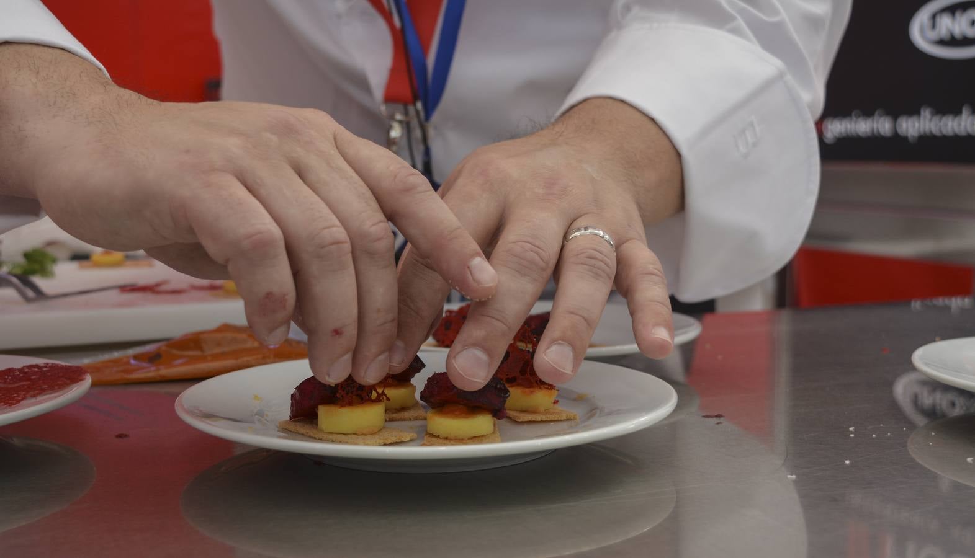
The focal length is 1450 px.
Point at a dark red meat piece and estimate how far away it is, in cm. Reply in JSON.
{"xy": [329, 397], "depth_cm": 60.7}
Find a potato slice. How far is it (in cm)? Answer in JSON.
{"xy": [459, 421], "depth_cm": 58.4}
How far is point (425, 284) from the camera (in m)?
0.648
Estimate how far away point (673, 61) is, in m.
0.843
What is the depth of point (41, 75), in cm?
66.4
